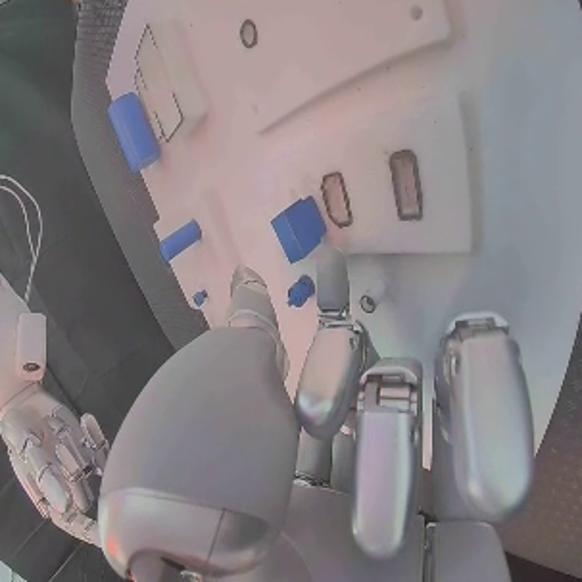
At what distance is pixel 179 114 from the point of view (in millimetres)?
154

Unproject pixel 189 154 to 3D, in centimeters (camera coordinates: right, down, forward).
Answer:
(-8.5, -9.4, 20.2)

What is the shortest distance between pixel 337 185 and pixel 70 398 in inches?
50.49

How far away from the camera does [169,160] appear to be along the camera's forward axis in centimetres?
22.8

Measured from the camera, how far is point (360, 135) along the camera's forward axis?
10.4 cm

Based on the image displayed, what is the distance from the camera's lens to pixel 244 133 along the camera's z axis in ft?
0.504

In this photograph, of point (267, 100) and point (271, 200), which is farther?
point (271, 200)

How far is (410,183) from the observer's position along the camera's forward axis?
0.322 feet

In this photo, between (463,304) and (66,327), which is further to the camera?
(66,327)

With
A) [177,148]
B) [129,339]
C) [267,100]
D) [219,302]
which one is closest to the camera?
[267,100]

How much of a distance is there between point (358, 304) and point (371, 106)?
9.2 centimetres

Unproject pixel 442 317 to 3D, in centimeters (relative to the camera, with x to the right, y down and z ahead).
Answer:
(7.9, 0.9, 12.1)

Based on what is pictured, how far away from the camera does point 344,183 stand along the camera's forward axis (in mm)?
119

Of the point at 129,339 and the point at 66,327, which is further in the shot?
the point at 129,339

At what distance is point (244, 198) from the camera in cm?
18.1

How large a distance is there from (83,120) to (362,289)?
1.789 ft

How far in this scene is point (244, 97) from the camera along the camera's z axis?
5.22 inches

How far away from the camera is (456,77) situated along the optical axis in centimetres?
7.4

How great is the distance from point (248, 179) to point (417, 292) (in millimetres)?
119

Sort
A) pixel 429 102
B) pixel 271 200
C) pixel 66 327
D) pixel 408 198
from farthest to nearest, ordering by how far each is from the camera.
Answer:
pixel 66 327 → pixel 271 200 → pixel 408 198 → pixel 429 102

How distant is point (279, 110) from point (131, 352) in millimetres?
1203

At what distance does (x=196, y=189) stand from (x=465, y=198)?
203 millimetres

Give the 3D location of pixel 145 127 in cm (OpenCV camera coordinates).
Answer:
(-13.4, -12.7, 20.8)
